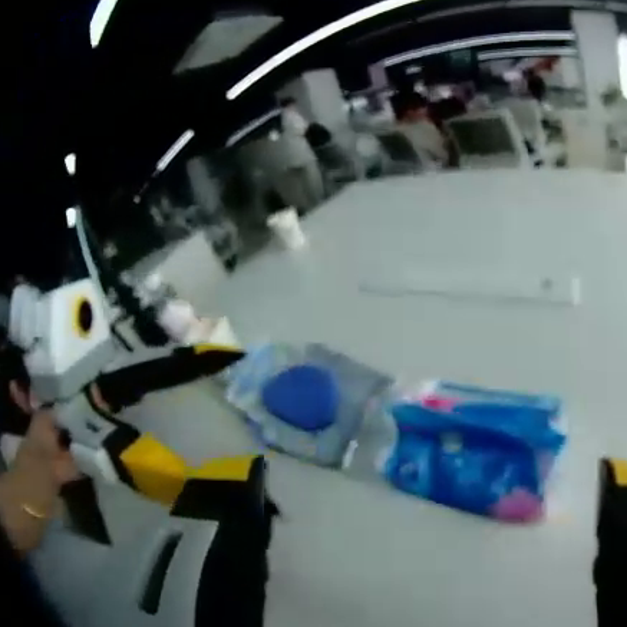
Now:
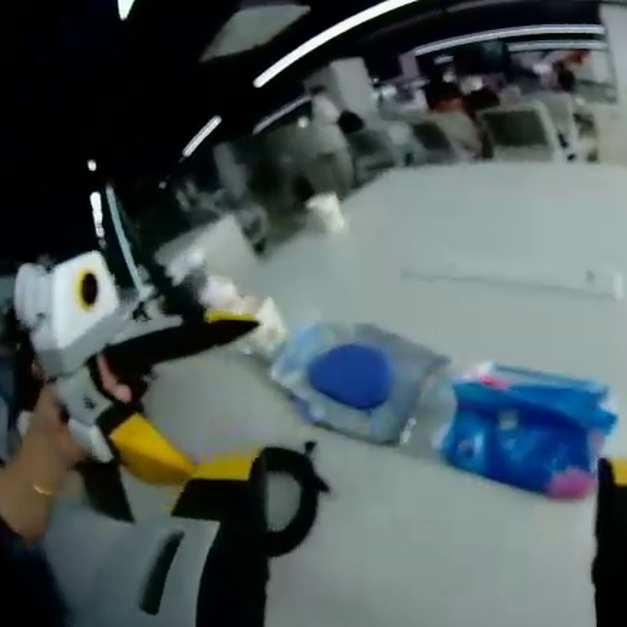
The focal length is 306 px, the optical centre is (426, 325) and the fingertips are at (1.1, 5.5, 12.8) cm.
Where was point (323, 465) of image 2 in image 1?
[275, 489]
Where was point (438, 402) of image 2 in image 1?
[381, 424]
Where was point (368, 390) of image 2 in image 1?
[316, 412]
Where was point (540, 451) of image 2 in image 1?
[485, 473]
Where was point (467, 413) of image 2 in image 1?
[408, 436]
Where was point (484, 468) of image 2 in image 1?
[429, 491]
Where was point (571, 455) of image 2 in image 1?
[520, 476]
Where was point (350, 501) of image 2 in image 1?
[303, 524]
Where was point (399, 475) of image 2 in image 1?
[346, 498]
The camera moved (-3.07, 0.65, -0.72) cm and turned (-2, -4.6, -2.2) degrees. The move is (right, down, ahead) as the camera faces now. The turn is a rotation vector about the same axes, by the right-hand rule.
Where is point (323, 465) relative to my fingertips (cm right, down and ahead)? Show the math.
Same point in image 1: (275, 489)
Lens distortion: too large to triangulate
Depth by eye ≈ 25.2 cm
Right of the camera ≈ -9.5 cm
Down from the camera ≈ 13.2 cm
From the fingertips = (right, down, depth) − fingertips = (-9.5, 13.2, 25.2) − (1.1, 5.5, 12.8) = (-10.6, 7.7, 12.4) cm
Between the fingers? no
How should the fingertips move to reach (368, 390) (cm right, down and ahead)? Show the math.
Same point in image 1: (316, 412)
Lens distortion: too large to triangulate
Depth by eye ≈ 29.4 cm
Right of the camera ≈ -5.8 cm
Down from the camera ≈ 6.5 cm
From the fingertips = (right, down, depth) − fingertips = (-5.8, 6.5, 29.4) − (1.1, 5.5, 12.8) = (-6.9, 1.0, 16.6) cm
Between the fingers? no
